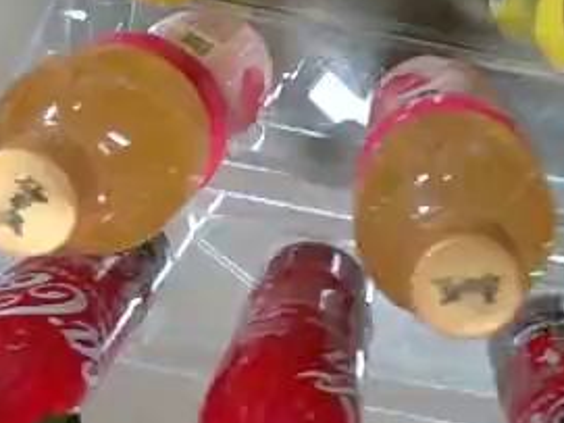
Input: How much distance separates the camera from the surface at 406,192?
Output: Maybe 24.0 centimetres.
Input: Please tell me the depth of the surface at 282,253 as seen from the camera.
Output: Depth: 35.4 centimetres.
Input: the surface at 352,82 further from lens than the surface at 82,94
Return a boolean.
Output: True
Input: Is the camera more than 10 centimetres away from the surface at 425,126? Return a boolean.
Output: True
